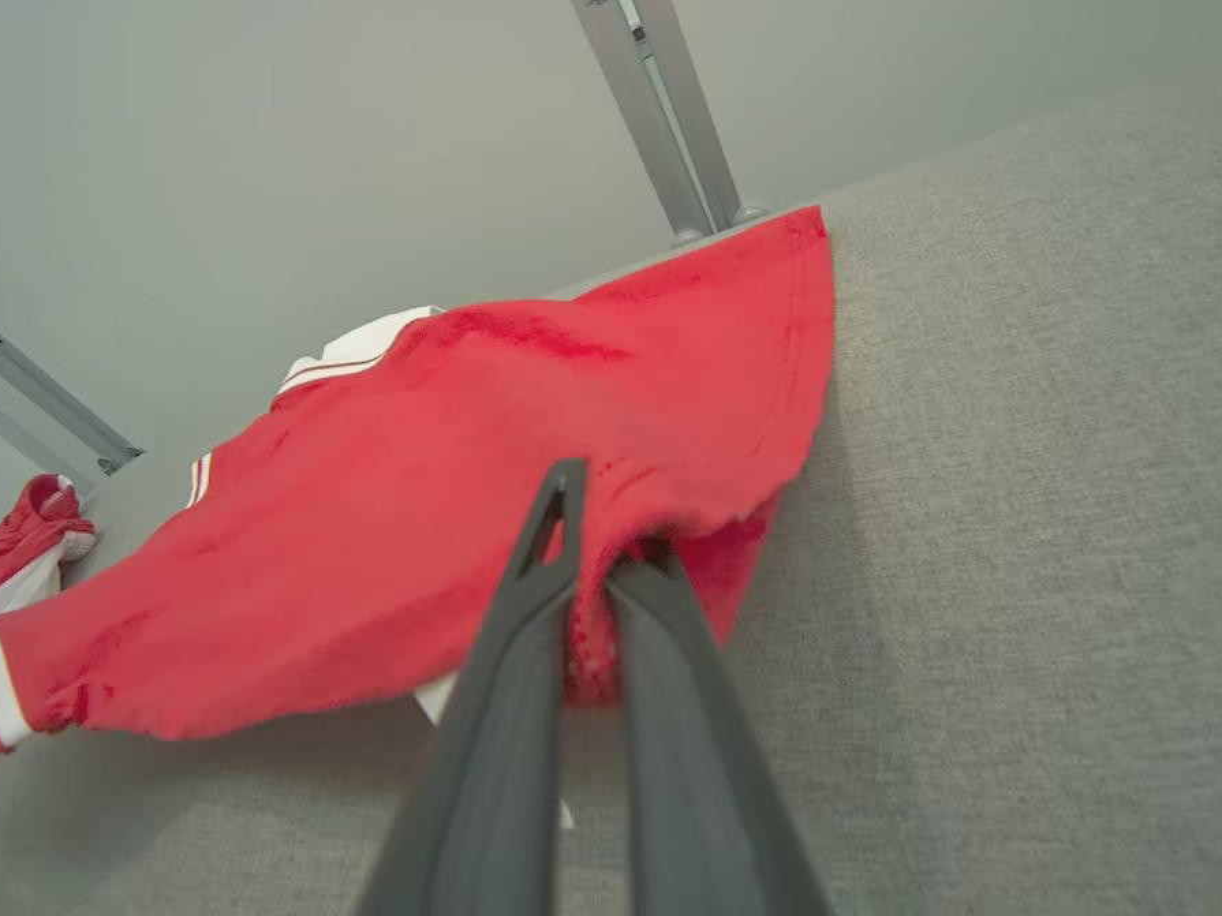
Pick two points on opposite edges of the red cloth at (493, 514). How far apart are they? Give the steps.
Physical size: about 30.6 cm
Opposite edges: (6, 655), (816, 422)
Apparent size = sqrt((816 - 6)^2 + (655 - 422)^2) = 843 px
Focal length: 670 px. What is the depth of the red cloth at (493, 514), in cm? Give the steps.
Depth = focal length * physical size / apparent size = 670 * 30.6 / 843 = 24.3 cm
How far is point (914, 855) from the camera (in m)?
0.15
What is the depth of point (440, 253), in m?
0.77
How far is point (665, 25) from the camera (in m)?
0.58
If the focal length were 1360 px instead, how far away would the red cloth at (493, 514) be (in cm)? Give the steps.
Depth = focal length * physical size / apparent size = 1360 * 30.6 / 843 = 49.4 cm
